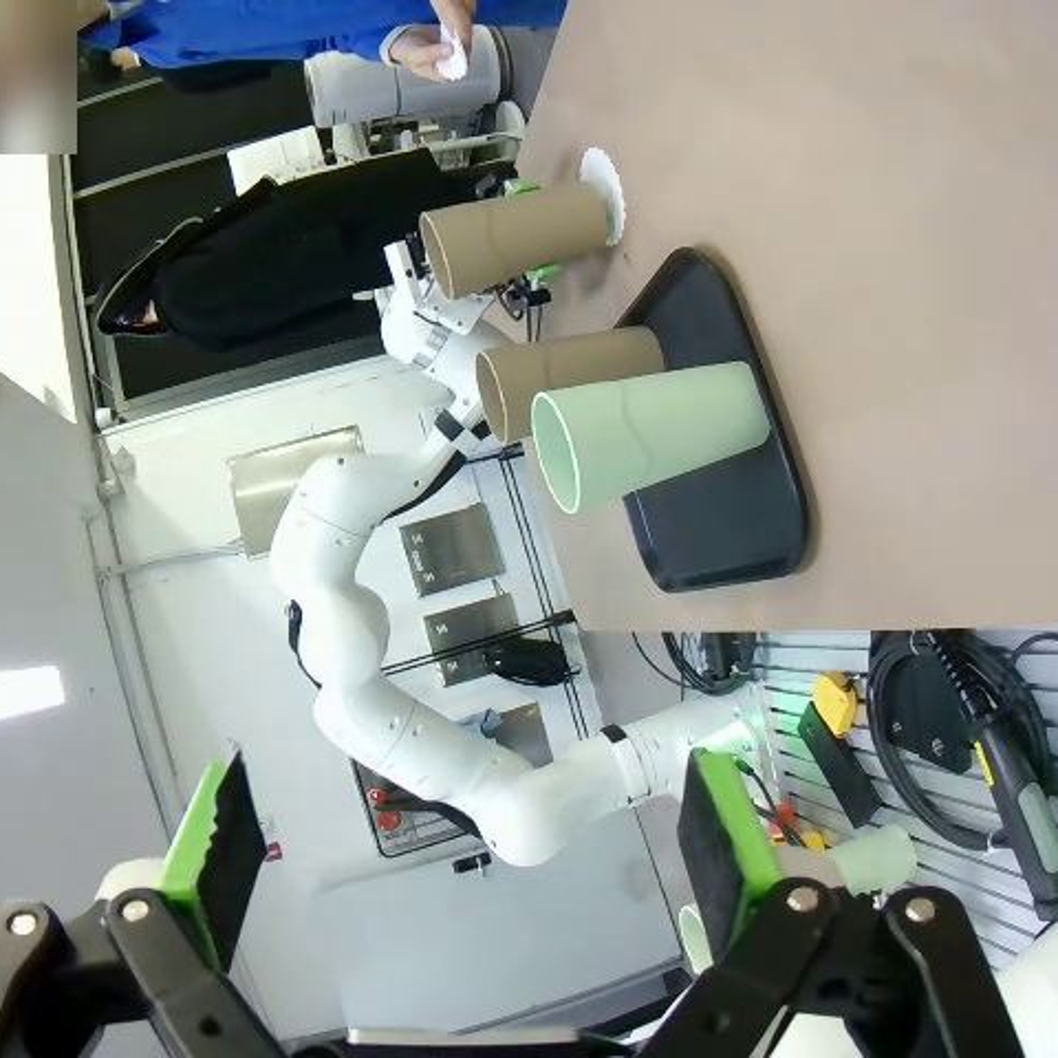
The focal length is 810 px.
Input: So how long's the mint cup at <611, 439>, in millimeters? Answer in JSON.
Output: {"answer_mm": 166}
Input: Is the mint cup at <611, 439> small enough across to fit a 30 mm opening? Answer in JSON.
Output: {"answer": false}
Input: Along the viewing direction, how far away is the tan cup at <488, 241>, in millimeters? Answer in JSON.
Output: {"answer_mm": 666}
